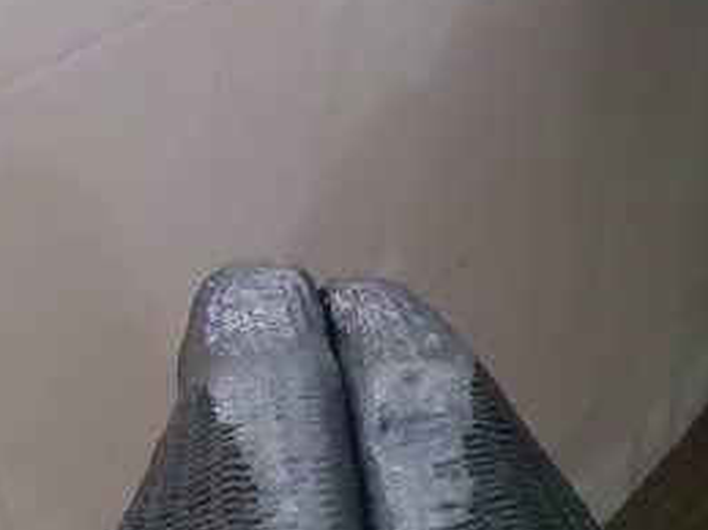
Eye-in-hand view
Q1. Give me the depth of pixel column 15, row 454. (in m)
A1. 0.43

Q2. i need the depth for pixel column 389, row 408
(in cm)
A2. 7

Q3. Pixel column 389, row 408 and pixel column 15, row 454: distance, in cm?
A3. 39

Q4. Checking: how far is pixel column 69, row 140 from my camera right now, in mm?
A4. 390

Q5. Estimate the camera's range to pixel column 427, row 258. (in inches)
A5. 24

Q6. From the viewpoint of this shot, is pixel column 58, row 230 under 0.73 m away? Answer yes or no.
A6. Yes.

